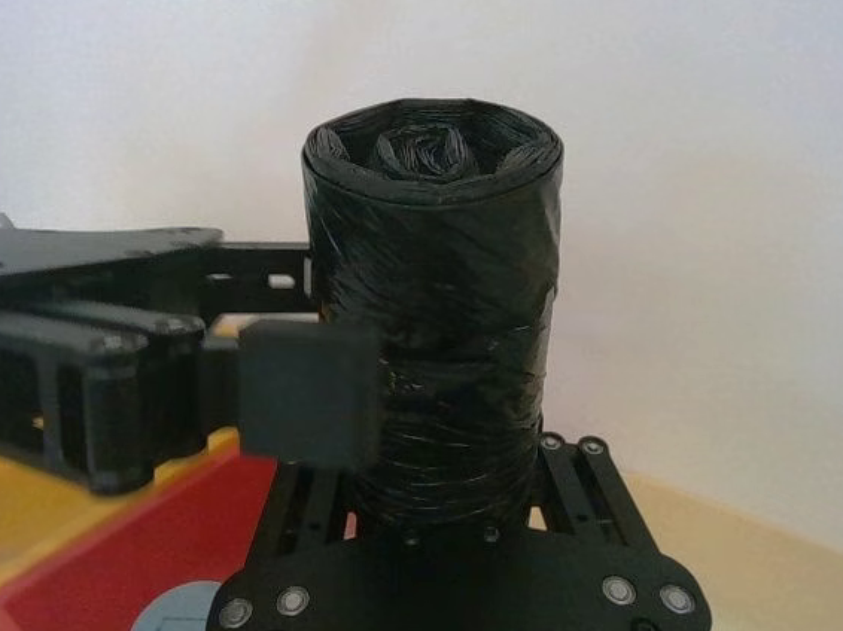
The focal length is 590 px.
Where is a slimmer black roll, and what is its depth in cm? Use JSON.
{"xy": [434, 213], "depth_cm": 8.9}
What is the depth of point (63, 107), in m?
0.560
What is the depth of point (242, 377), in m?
0.075
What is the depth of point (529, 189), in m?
0.093
